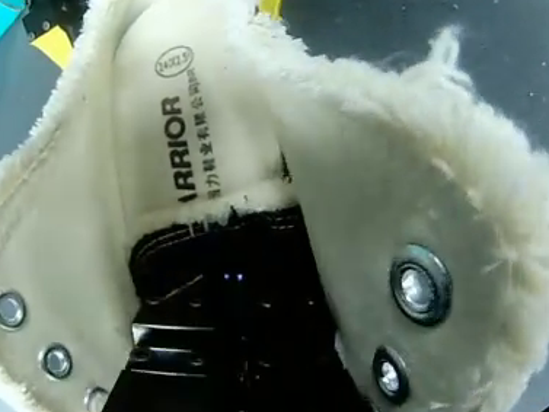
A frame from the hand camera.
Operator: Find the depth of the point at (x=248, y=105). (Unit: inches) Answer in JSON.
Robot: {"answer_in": 3.6}
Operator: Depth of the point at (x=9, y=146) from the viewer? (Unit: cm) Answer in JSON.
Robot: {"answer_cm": 16.2}
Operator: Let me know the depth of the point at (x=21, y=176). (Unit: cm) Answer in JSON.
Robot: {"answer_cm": 6.0}
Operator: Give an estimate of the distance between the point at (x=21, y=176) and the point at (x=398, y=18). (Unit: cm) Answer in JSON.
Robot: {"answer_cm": 14.1}
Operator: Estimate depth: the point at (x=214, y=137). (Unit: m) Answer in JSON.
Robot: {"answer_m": 0.095}
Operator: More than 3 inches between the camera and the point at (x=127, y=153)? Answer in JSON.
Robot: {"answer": true}
